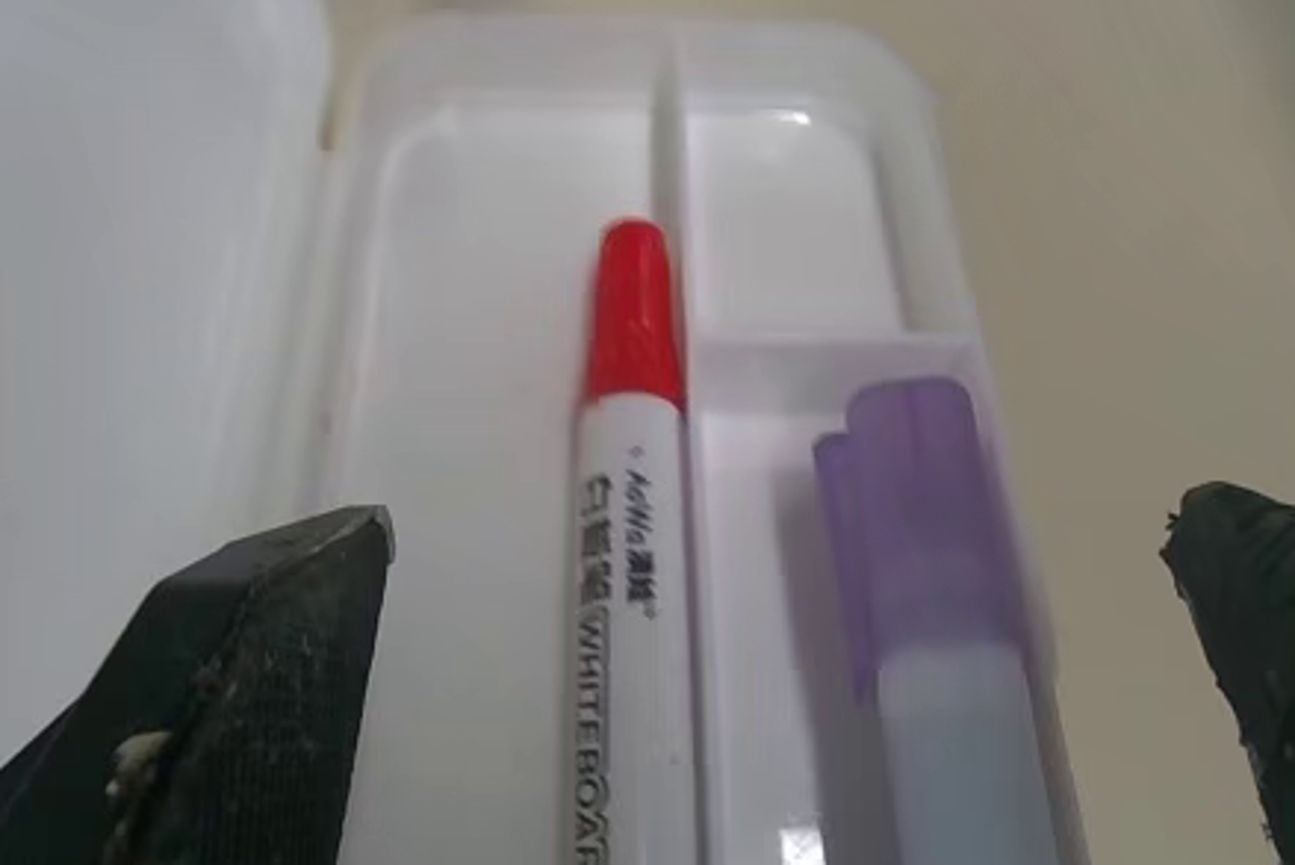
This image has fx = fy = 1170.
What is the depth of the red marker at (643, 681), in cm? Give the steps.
Real size ≈ 1.4 cm
Edges: (567, 681), (691, 681)
Size in the image = 691 - 567 = 124 px
Depth = focal length * real size / size in the image = 1170 * 1.4 / 124 = 13.2 cm
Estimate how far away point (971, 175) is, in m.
0.190
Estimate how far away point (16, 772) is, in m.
0.065
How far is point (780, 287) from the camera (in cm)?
17.5
